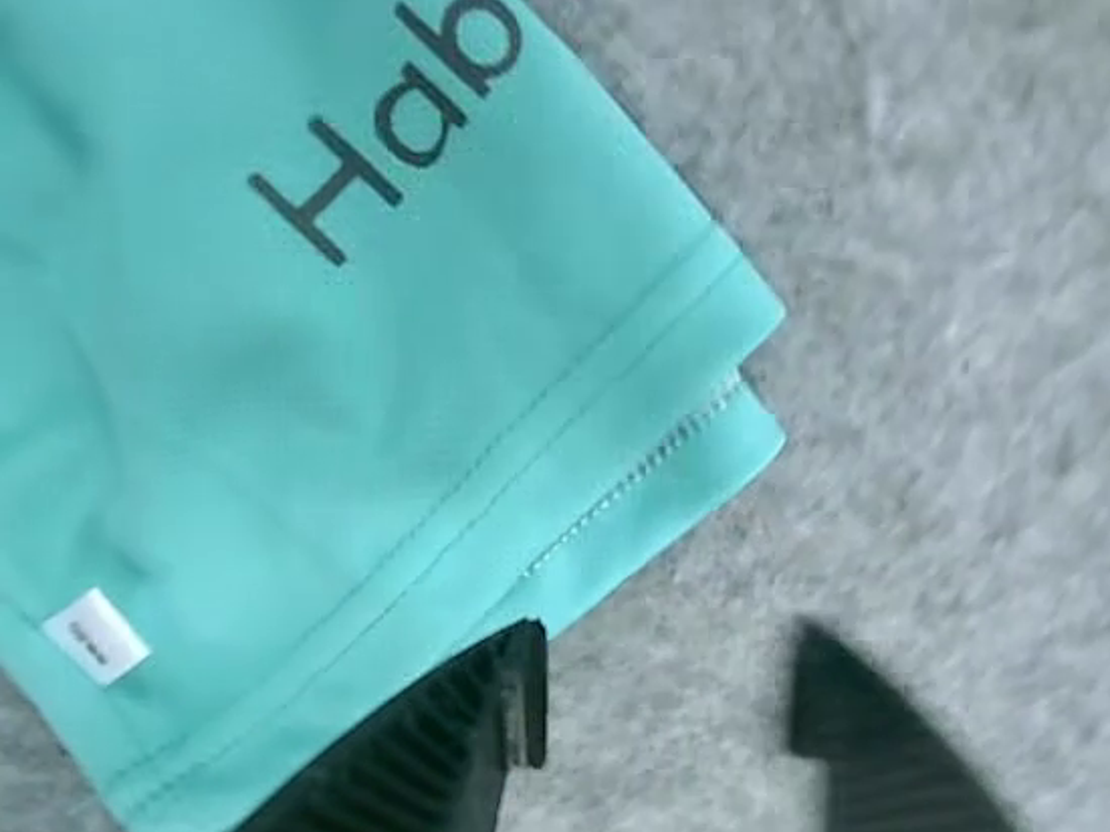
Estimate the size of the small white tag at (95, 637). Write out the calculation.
Physical size ~ 1.6 cm
Edges: (67, 606), (127, 672)
Size in pixels = sqrt((127 - 67)**2 + (672 - 606)**2) = 89 px
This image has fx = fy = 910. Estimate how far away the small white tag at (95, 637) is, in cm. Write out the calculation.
Depth = focal length * physical size / size in pixels = 910 * 1.6 / 89 = 16.4 cm
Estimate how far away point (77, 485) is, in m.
0.162
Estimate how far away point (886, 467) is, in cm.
17.0
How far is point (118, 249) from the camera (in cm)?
15.4
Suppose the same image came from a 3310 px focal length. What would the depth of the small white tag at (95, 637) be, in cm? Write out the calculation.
Depth = focal length * physical size / size in pixels = 3310 * 1.6 / 89 = 59.5 cm
